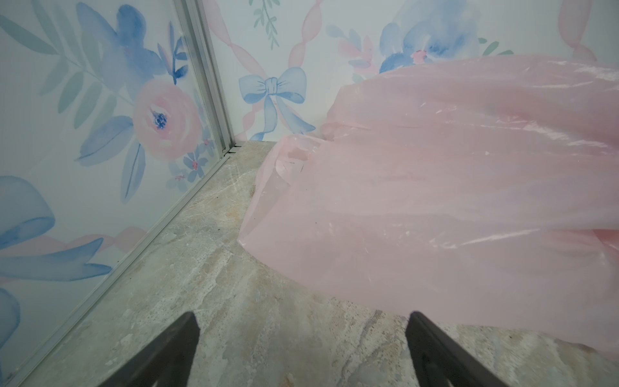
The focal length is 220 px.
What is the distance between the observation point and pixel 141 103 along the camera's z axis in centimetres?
31.9

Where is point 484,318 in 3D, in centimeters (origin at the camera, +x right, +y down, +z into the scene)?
(15.1, 9.6, 18.1)

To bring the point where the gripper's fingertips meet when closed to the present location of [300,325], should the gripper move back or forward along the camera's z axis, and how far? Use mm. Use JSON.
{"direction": "forward", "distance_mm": 91}

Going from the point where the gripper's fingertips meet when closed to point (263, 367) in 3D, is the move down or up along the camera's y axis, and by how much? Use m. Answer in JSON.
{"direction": "down", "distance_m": 0.071}

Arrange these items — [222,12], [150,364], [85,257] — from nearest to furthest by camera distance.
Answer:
[150,364] < [85,257] < [222,12]

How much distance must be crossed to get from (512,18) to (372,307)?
0.445 m

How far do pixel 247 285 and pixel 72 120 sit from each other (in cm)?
26.1

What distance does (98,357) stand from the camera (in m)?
0.177

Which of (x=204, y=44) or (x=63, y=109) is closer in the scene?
(x=63, y=109)

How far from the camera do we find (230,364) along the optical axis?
0.550 ft

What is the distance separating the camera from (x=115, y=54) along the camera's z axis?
27.9 centimetres

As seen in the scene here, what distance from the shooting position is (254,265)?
0.235 m

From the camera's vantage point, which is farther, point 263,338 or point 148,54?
point 148,54

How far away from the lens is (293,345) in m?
0.175

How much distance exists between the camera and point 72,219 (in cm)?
24.9

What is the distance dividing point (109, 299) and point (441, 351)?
0.283 metres

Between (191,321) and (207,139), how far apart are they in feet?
1.448

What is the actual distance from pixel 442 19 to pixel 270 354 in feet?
1.573

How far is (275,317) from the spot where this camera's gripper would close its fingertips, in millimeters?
112

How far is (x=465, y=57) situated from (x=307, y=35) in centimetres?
26.8

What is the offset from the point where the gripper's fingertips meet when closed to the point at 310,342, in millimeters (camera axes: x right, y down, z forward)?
(5, 60, 80)

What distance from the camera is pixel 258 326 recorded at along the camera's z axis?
0.188 meters

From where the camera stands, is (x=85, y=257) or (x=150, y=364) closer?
(x=150, y=364)

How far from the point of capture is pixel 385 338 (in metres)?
0.175

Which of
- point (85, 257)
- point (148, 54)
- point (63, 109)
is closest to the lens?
point (63, 109)

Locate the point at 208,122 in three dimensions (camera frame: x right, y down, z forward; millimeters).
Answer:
(-208, -151, 464)

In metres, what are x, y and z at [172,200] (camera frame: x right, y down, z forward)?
(-0.238, 0.006, 0.389)
